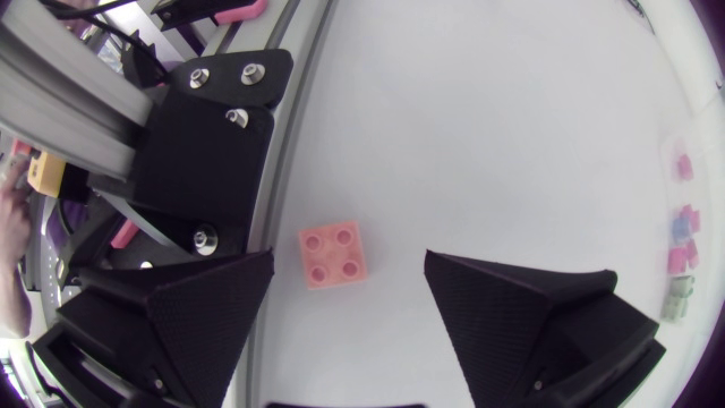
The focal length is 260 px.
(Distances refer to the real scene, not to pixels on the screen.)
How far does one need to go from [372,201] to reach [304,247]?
4.9 cm

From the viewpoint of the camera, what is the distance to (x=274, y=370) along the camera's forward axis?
13.2 centimetres

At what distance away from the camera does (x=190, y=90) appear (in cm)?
12.7

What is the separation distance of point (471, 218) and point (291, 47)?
0.498ft

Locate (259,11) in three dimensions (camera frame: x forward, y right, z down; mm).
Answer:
(144, -66, -129)

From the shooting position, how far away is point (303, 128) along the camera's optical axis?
16.6 cm

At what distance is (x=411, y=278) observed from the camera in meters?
0.140

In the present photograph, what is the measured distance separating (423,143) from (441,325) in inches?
4.49

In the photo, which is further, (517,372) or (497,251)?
(497,251)

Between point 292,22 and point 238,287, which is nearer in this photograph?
point 238,287

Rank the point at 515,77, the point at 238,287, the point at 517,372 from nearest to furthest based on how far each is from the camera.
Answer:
1. the point at 517,372
2. the point at 238,287
3. the point at 515,77

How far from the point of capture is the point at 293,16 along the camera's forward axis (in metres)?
0.144

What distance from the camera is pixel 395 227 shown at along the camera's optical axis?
148 mm

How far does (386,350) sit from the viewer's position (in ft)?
0.431

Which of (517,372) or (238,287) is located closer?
(517,372)

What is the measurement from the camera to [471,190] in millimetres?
149

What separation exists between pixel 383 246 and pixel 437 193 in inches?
1.80

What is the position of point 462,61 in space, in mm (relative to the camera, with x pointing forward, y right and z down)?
(171, 87, -102)

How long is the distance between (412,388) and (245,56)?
9.00 inches

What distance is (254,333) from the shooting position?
0.127 metres

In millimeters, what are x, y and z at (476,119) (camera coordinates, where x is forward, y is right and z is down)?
(159, 86, -50)

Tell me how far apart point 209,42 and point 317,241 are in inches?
6.37

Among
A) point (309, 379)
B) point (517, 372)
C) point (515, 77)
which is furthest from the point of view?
point (515, 77)
